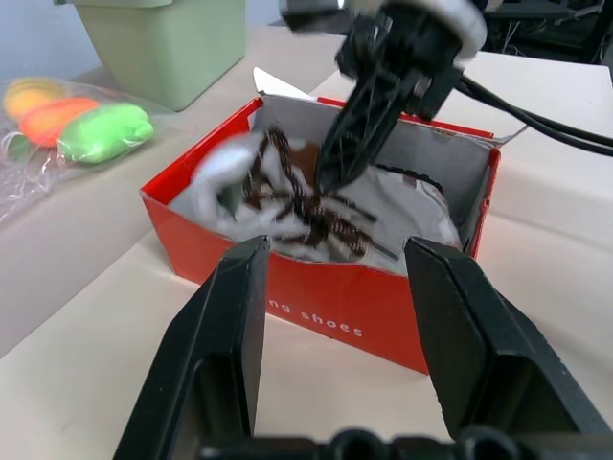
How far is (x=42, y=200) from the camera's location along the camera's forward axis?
0.352m

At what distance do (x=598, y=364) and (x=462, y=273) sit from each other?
0.218 m

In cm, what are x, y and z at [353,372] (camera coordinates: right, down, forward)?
(2.8, 8.4, 22.2)

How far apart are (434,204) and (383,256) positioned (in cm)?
4.8

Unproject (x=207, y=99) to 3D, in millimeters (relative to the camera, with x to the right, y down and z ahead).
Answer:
(-130, -174, 498)

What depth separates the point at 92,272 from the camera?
11.36 inches

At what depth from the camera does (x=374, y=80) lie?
184 millimetres

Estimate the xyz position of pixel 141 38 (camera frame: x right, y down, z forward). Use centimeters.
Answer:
(-17.7, -20.7, 40.4)

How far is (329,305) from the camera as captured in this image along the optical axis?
21.1 cm

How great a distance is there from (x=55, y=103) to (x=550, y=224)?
1.661 feet

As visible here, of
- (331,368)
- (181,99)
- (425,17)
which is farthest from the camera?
(181,99)

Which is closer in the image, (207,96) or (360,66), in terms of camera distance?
(360,66)

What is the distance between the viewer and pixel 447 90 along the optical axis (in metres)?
0.194

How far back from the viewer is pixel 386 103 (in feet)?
0.616

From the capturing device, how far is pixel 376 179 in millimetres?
260

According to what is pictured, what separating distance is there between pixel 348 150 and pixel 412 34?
0.063 meters

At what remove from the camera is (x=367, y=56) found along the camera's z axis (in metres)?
0.183

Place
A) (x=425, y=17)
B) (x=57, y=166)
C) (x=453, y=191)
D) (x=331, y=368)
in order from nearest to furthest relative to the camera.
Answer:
(x=425, y=17), (x=331, y=368), (x=453, y=191), (x=57, y=166)

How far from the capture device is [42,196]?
35.1 centimetres

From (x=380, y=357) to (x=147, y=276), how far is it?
177 mm

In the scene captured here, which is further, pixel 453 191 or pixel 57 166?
pixel 57 166

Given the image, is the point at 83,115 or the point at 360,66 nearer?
the point at 360,66

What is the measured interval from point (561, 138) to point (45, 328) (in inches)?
14.44
